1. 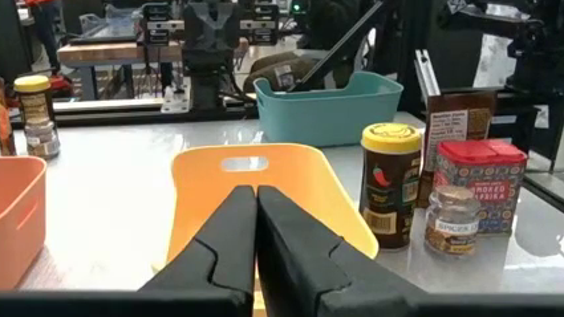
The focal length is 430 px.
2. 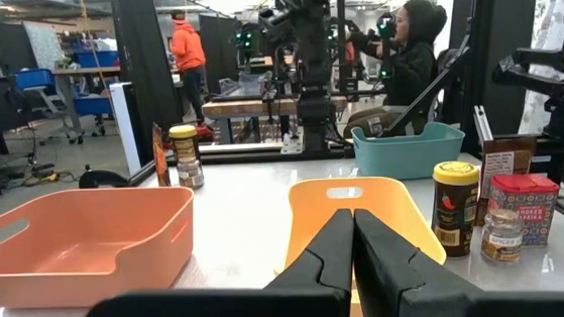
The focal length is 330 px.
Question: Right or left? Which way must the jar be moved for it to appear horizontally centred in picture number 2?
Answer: left

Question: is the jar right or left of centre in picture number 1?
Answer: right

